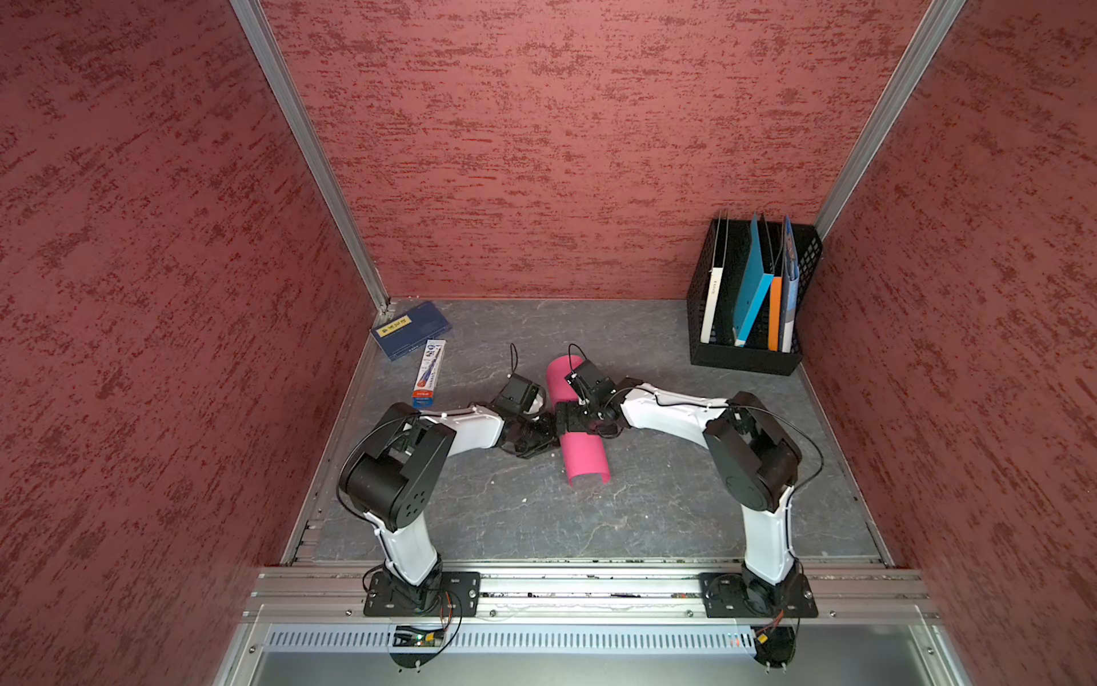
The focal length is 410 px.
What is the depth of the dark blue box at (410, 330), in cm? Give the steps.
Actual span ≈ 18.7 cm
Endpoints: (379, 346), (442, 315)
Span in the image = √((442 - 379)² + (346 - 315)²) = 70 px
Distance = focal length · actual span / span in the image = 410 · 18.7 / 70 = 109.5 cm
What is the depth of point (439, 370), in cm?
106.0
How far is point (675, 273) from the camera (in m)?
1.190
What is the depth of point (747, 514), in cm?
58.0
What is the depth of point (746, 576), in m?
0.675
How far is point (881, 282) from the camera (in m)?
0.874
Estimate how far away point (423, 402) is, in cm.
101.5
